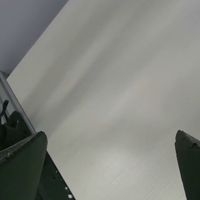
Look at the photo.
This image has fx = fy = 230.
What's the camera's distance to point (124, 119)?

419mm

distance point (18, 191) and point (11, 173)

13mm

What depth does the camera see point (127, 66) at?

462mm

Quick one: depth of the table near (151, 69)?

425mm

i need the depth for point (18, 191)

107mm

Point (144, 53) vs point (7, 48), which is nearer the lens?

Point (144, 53)

